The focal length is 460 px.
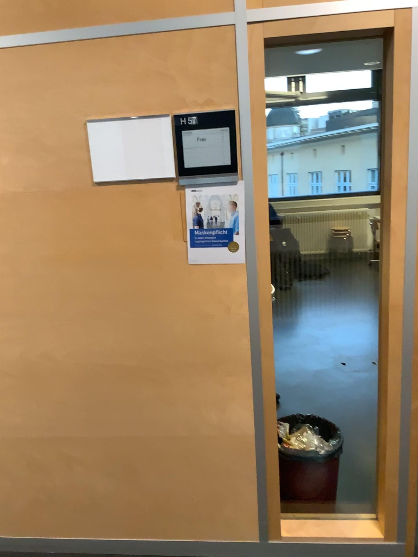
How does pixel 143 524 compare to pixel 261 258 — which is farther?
pixel 143 524

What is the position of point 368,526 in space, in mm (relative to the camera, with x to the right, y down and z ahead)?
(665, 1059, 1930)

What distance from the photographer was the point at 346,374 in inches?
140

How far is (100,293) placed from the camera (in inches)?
69.5

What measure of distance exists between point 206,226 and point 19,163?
72cm

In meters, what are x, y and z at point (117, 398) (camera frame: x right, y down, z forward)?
(-0.36, 0.50, 1.86)

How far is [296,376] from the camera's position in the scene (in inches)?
141

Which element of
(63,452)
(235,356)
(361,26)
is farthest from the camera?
(63,452)

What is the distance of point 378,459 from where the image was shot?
72.1 inches

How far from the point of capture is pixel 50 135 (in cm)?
165

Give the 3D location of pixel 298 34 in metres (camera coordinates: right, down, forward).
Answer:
(0.29, -0.78, 1.51)

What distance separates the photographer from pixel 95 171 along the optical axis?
5.44 feet

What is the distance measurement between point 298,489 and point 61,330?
4.16ft

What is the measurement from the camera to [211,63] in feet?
5.09

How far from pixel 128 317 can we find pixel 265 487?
2.98 feet

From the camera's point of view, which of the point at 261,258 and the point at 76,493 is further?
the point at 76,493

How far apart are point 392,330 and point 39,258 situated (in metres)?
1.34

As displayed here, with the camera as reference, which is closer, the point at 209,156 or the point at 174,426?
the point at 209,156

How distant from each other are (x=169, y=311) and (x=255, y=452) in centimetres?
67

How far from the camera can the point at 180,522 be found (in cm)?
196

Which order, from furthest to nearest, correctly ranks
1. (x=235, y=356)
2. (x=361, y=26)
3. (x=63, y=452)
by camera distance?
1. (x=63, y=452)
2. (x=235, y=356)
3. (x=361, y=26)

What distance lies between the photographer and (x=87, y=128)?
1628mm

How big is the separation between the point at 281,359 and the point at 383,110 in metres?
2.69
